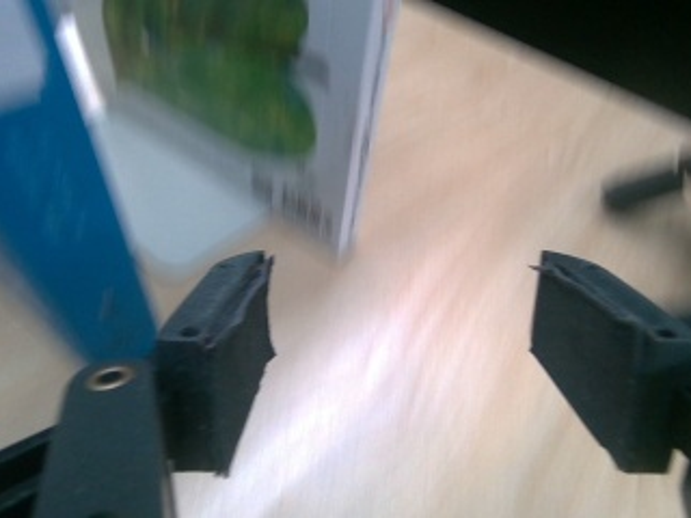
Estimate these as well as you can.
Relative to the camera, the blue book near x=11, y=162 sits at a depth of 4.0 in.
From where the picture was taken, the surface at x=674, y=191 is about 10.0 in away.
Going straight from the blue book near x=11, y=162 to the surface at x=147, y=467 covers 3.3 in.
The camera's distance to the surface at x=607, y=126 comes out to 13.8 in.
The Euclidean distance from the green-covered white book near x=251, y=89 to the surface at x=20, y=44 measures 4.7 in.
Taking the surface at x=20, y=44 as the reference, the green-covered white book near x=251, y=89 is farther away by 4.4 in.
The camera is separated from the surface at x=353, y=212 by 8.4 in.
In the real scene, the surface at x=353, y=212 and the surface at x=262, y=411 are separated by 3.7 in, point to point.
